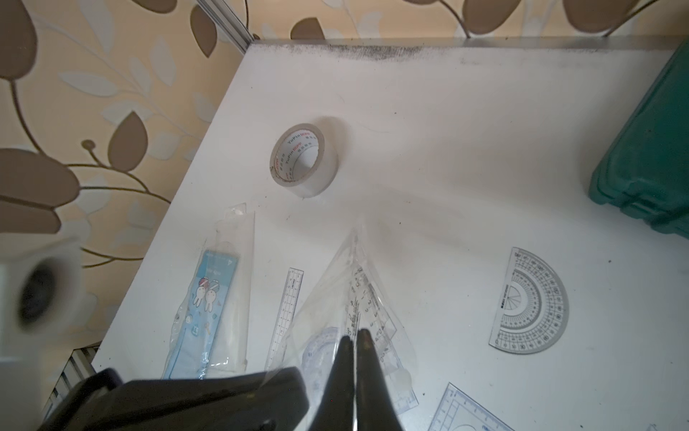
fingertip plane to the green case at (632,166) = 0.131 meters
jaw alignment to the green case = right by 0.231 meters; up by 0.030 meters
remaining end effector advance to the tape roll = 0.343 meters
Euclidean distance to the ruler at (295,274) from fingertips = 0.275 meters
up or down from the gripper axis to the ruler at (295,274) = down
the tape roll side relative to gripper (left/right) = left
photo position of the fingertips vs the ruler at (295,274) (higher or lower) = lower
